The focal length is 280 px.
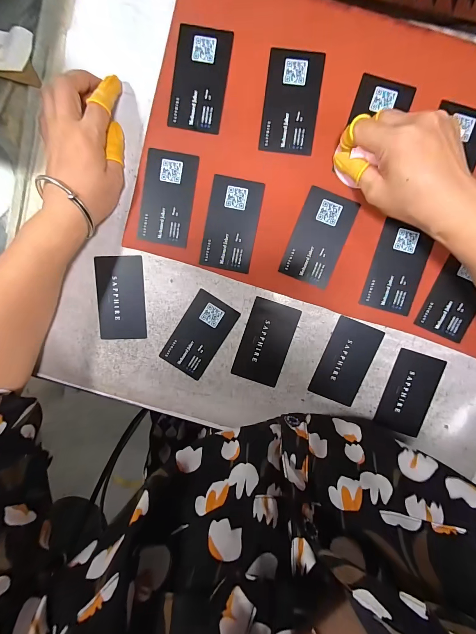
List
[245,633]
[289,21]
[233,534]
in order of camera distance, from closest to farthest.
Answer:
1. [245,633]
2. [233,534]
3. [289,21]

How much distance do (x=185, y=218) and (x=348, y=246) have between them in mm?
162

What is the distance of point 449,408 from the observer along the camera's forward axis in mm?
299

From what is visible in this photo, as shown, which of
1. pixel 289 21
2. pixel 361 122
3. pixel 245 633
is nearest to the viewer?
pixel 245 633

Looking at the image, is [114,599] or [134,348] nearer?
[114,599]

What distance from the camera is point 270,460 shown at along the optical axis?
0.649 feet

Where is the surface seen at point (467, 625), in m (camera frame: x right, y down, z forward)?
(0.093, 0.125, 0.114)

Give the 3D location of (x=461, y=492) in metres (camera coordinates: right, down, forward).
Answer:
(0.138, 0.108, 0.174)

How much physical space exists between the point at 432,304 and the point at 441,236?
3.12 inches

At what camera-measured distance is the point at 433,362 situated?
29.4cm

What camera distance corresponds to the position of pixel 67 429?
1200 mm

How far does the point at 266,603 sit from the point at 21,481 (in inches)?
7.16

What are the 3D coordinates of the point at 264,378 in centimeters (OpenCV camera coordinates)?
(2.8, 6.6, 30.5)

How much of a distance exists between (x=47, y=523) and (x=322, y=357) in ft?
0.868

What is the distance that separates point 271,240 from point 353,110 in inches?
5.43

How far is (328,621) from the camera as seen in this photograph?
147mm

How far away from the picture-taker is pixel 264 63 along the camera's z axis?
258 mm

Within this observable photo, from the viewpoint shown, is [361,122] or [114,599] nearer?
[114,599]

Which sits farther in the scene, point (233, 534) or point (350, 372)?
point (350, 372)

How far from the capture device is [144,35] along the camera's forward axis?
26.7 cm

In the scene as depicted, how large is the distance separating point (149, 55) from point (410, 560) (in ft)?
1.414

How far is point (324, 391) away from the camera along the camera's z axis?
30.3 cm

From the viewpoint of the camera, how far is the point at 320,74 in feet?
0.845
